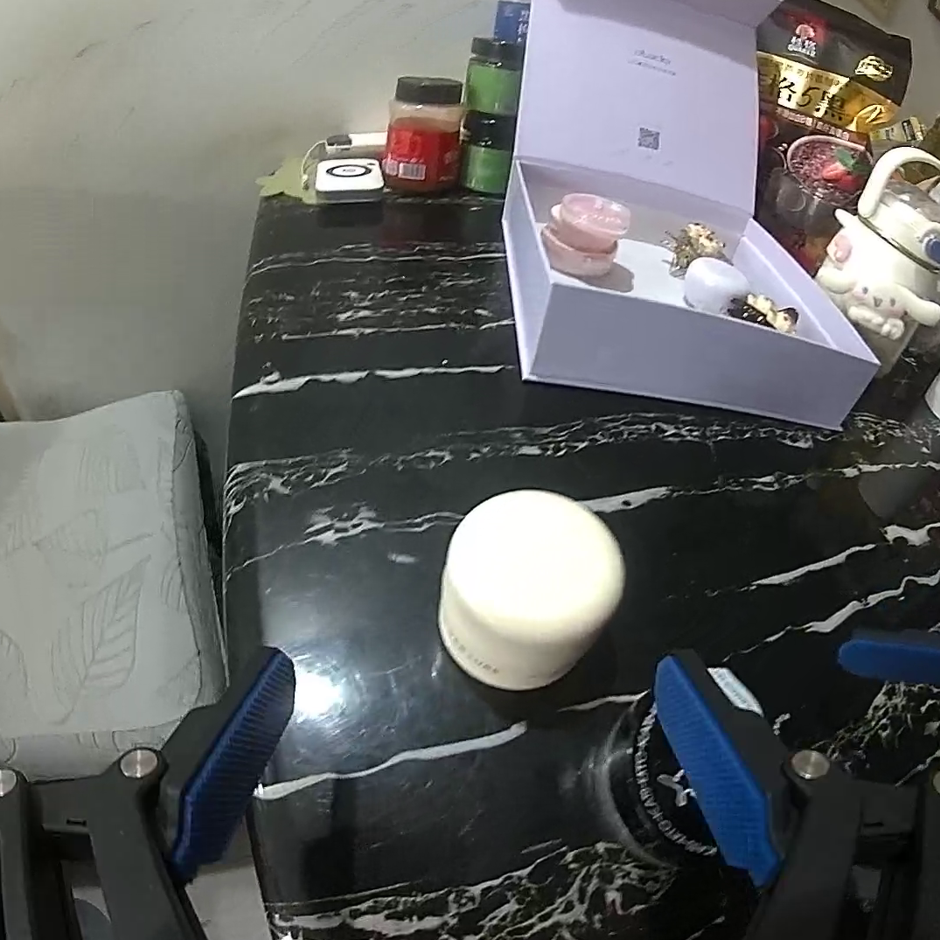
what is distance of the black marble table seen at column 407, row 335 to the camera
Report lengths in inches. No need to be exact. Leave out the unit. 11
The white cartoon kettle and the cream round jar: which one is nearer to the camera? cream round jar
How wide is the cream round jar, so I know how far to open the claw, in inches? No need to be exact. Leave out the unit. 2
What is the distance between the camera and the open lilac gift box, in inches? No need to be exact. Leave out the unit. 9
